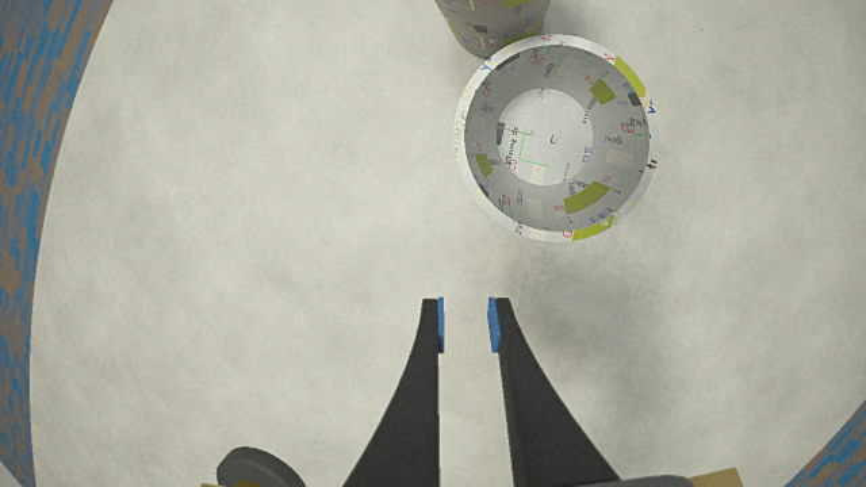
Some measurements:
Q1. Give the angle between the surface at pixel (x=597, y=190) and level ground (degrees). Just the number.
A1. 79

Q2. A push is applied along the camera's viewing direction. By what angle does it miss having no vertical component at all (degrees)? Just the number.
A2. 73

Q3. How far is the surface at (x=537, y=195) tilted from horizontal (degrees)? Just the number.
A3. 72

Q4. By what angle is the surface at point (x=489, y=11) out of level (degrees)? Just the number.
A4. 90

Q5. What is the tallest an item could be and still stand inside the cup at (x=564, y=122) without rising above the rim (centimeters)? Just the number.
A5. 6.8

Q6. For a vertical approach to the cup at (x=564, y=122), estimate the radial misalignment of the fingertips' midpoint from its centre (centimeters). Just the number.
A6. 5.9

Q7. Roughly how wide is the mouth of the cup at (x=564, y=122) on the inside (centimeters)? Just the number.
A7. 7.9

